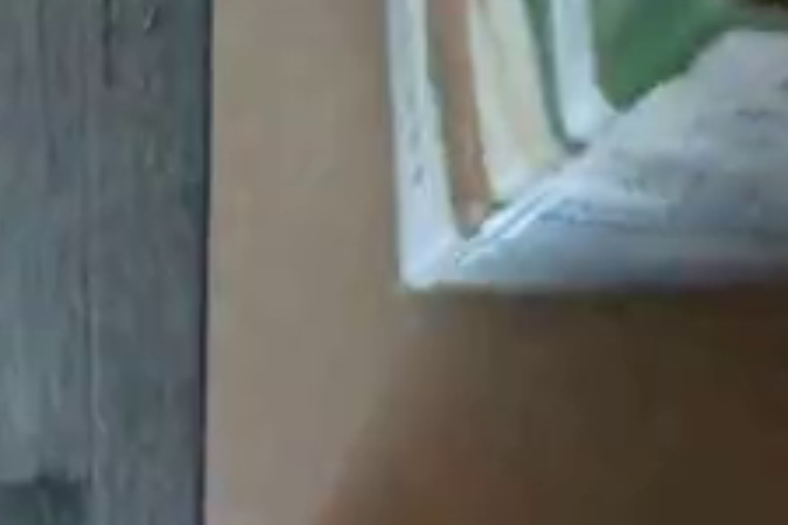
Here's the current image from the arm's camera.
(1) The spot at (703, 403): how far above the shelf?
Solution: 0.0 cm
